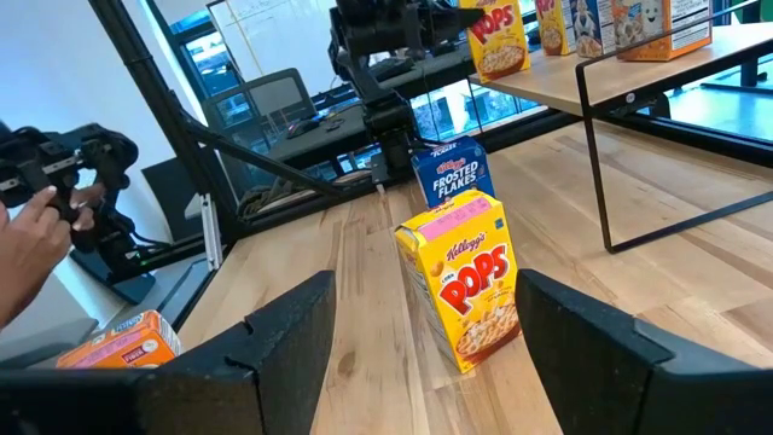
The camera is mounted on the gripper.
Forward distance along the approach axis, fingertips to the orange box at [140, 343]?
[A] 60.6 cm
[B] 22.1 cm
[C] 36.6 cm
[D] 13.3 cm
D
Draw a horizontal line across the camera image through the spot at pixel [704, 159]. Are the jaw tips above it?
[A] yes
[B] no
B
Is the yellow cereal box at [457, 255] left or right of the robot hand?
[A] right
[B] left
A
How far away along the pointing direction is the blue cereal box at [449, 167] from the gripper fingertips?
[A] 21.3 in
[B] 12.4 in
B
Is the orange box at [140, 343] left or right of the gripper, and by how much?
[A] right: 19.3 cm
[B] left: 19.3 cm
B
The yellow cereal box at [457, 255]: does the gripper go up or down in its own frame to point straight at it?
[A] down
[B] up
A
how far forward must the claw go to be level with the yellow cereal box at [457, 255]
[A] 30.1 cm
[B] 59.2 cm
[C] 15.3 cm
C
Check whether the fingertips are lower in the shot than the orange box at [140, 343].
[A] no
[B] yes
A
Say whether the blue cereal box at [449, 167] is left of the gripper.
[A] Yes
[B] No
B
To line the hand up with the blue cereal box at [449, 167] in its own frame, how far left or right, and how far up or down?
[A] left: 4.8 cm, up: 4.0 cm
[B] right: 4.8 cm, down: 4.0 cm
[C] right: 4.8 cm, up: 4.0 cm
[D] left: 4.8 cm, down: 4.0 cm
B
